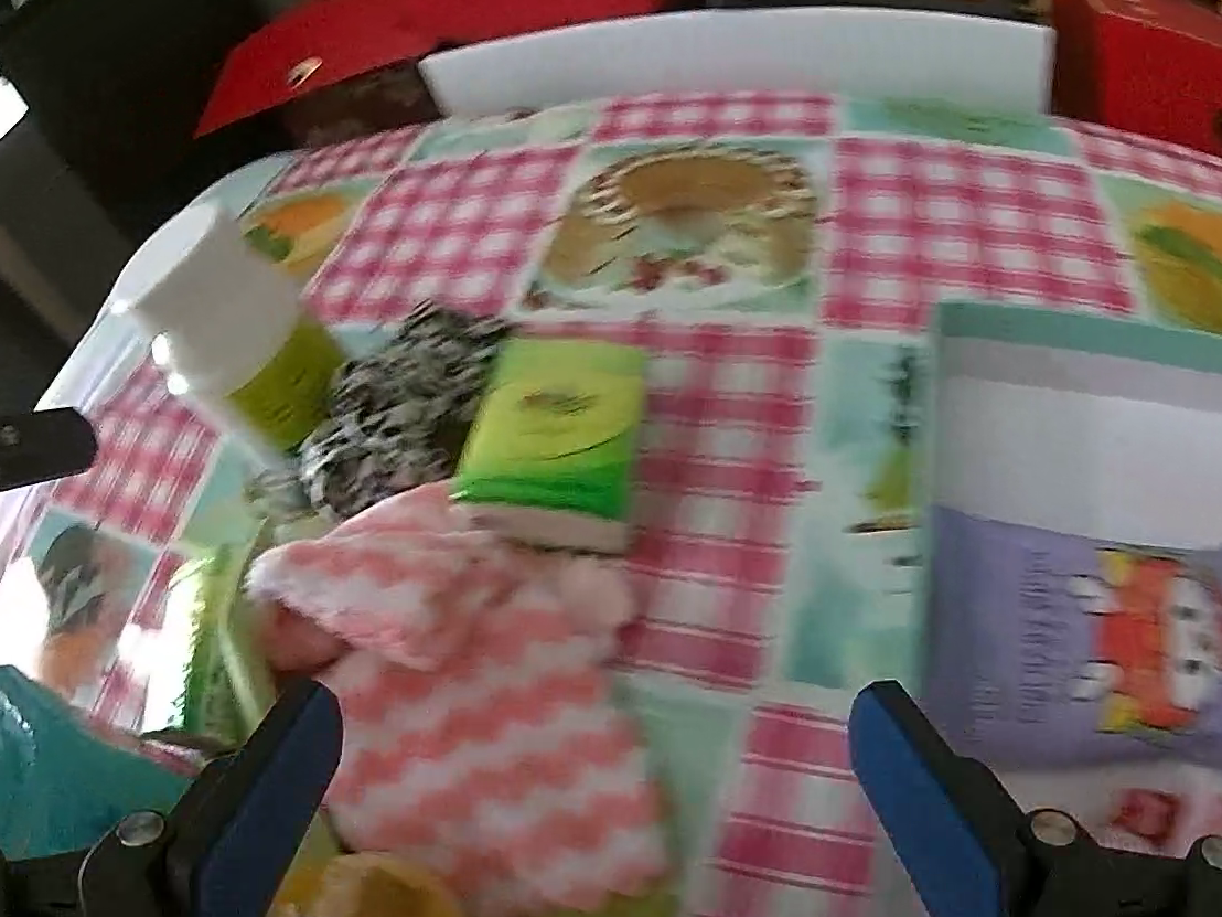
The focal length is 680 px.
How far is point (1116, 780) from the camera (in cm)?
11.5
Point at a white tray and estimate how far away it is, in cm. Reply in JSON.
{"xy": [1146, 429], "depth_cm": 15.6}
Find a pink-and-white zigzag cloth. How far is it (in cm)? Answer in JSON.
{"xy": [484, 694], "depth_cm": 16.1}
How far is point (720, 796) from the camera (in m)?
0.149
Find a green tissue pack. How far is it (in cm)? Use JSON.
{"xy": [556, 429], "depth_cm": 18.7}
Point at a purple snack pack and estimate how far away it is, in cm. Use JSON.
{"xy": [1102, 650], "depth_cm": 11.9}
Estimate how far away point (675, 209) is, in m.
0.267
